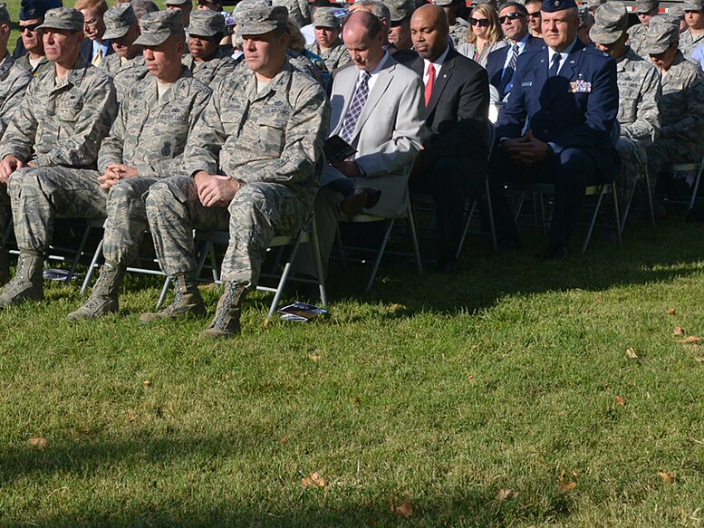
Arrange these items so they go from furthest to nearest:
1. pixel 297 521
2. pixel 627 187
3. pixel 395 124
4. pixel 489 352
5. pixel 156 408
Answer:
pixel 627 187 → pixel 395 124 → pixel 489 352 → pixel 156 408 → pixel 297 521

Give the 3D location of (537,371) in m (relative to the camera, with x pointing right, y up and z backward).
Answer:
(0.81, -0.47, -6.48)

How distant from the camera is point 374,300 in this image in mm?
7763

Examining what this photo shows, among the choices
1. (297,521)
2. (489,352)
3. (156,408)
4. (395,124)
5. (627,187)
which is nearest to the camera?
(297,521)

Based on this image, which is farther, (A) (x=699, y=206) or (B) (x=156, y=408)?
(A) (x=699, y=206)

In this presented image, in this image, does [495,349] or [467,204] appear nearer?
[495,349]

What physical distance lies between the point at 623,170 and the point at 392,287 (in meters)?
2.43

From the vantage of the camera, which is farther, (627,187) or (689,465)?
(627,187)

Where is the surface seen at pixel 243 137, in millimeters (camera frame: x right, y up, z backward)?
(-574, 670, -7373)

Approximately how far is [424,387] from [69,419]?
5.13ft

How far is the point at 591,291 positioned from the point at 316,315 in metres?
1.79

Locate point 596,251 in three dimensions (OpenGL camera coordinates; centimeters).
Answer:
(158, 10, -947)

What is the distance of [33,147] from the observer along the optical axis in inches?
312

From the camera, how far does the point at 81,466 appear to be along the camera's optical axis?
16.5ft

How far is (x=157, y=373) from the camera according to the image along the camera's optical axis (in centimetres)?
619

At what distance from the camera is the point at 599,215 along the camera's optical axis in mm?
10404

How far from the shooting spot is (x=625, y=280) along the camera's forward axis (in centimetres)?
854

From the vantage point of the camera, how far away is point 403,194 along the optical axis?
26.2ft

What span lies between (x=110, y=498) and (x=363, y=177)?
3451 mm

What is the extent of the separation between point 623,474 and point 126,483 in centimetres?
179

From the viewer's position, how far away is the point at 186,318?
7129mm

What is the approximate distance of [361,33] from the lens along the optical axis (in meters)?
8.13

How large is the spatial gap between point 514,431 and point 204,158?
2.57 metres
